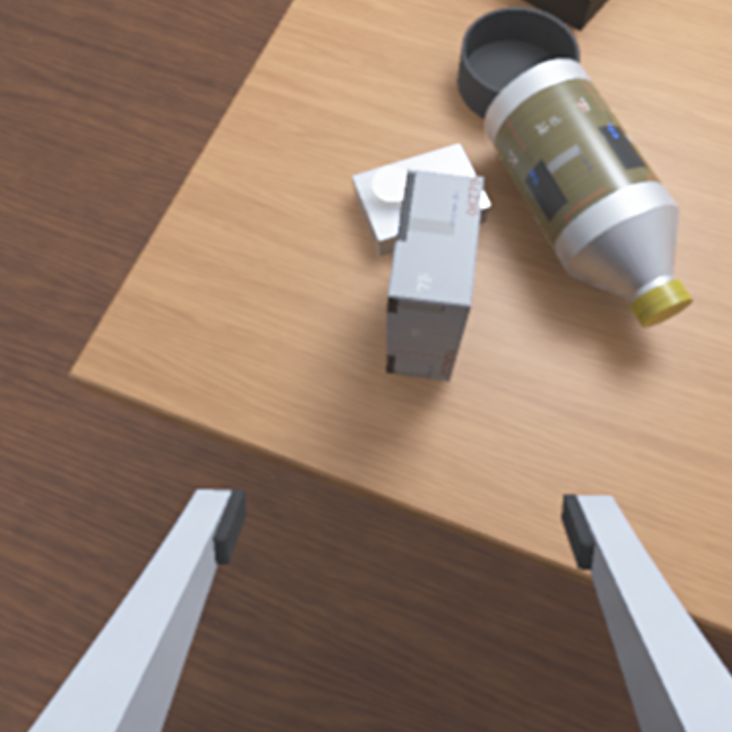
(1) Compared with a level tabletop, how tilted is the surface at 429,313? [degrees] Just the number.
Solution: 90
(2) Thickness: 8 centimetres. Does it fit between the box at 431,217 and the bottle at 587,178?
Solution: No.
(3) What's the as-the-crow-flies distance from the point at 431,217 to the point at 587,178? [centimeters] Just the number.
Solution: 11
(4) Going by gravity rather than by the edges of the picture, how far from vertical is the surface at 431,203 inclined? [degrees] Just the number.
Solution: 90
